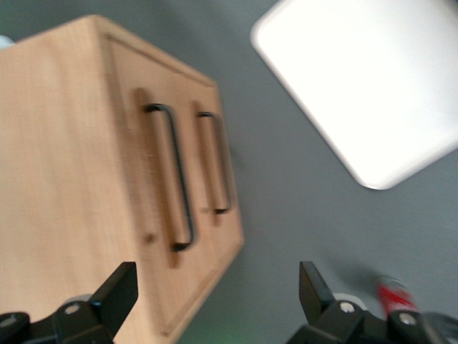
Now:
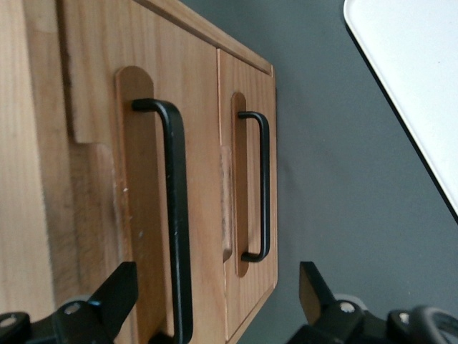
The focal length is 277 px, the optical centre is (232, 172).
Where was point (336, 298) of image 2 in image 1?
on the gripper
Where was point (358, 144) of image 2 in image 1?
[281, 127]
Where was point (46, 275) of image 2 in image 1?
[125, 196]
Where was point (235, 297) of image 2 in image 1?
[216, 241]
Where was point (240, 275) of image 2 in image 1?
[216, 225]
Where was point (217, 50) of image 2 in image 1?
[179, 74]
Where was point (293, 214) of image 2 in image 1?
[246, 186]
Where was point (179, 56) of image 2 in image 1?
[161, 80]
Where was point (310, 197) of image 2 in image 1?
[256, 170]
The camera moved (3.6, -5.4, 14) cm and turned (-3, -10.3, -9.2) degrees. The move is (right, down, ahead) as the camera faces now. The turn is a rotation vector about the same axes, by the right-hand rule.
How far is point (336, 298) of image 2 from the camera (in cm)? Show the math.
In image 1: it moves with the camera, so can't triangulate
Depth by eye ≈ 10.5 cm
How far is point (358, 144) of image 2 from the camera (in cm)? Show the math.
In image 1: (281, 127)
Lens distortion: small
With the camera's turn undone = (281, 127) rotated by (3, 10.3, 9.2) degrees = (344, 122)
Disparity in y = 122 − 144 = -22 px
Pixels from centre = 122 − 172 = -50 px
Depth = (focal length × move down − pixels from centre × move ahead) ÷ disparity = (277 × (-5.4) − (-50) × 14) ÷ (-22) = (-1495.8 − (-700)) ÷ (-22) = -795.8 ÷ (-22) = 36.2 cm
